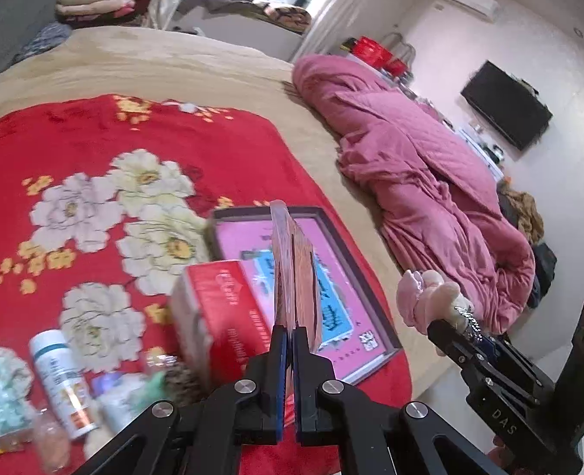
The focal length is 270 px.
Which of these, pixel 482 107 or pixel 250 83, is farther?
pixel 482 107

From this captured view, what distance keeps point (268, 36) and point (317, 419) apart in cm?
318.2

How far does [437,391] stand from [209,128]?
142.4 cm

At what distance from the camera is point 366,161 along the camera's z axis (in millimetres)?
691

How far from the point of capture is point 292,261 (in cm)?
13.5

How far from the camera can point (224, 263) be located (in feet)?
0.892

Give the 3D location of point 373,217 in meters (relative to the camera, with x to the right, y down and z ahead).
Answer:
(0.210, -0.053, 0.668)

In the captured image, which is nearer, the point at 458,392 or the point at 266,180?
the point at 266,180

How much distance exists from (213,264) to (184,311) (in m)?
0.056

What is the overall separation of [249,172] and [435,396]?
126.5cm

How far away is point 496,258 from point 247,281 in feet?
2.589

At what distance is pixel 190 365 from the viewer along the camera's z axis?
0.782 feet

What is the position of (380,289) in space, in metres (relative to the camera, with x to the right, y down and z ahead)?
(0.165, 0.095, 0.471)

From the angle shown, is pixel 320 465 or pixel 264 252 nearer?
pixel 320 465

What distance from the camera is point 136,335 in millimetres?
245

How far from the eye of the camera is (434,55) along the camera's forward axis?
202.8cm

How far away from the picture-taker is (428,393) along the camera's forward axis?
0.979 m

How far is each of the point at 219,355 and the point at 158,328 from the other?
0.107 m

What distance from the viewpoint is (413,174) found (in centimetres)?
60.8

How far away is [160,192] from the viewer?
39.5 cm

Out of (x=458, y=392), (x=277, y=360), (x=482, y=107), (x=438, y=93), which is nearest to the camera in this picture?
(x=277, y=360)

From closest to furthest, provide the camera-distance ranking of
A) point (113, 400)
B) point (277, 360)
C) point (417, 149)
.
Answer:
point (277, 360), point (113, 400), point (417, 149)

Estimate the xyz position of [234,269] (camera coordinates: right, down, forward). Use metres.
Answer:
(-0.061, 0.033, 0.274)
